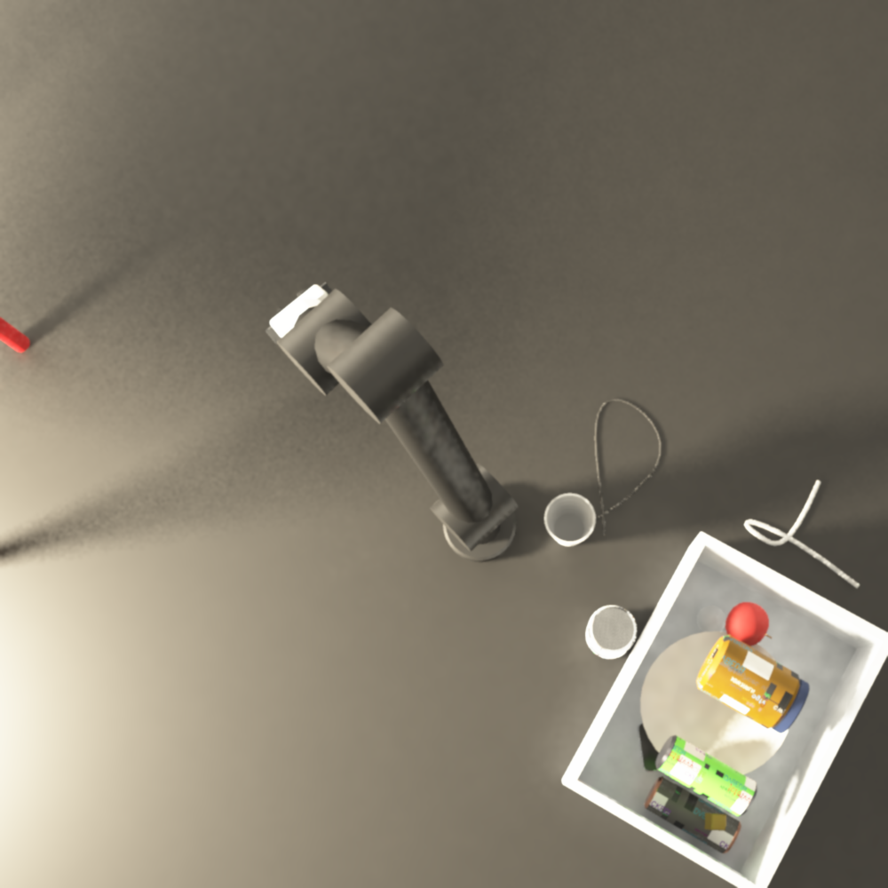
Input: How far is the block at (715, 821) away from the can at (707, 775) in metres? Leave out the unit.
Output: 0.12
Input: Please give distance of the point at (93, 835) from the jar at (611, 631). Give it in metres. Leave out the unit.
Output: 0.84
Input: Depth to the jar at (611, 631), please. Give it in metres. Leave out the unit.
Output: 2.00
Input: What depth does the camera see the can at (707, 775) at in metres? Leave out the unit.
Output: 1.91
